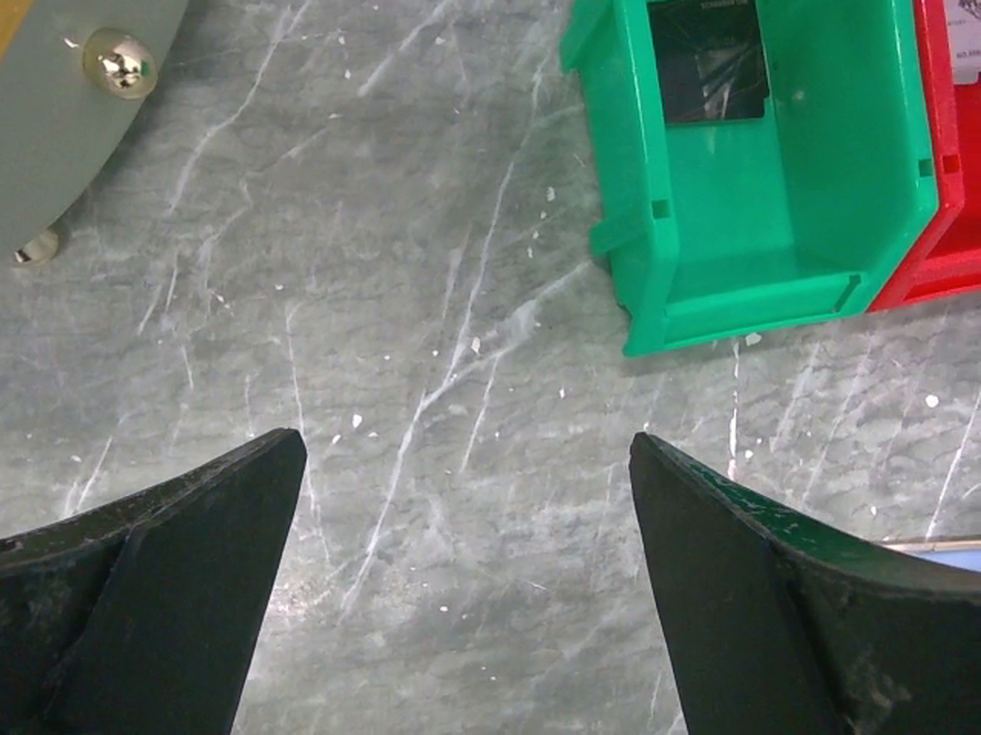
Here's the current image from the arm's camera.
### Test item: indicate whether the green bin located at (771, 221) is located left or right of the gripper.
Confirmed: right.

### I want to know how far the green bin is from the camera. Use centimeters.
30.9 cm, roughly.

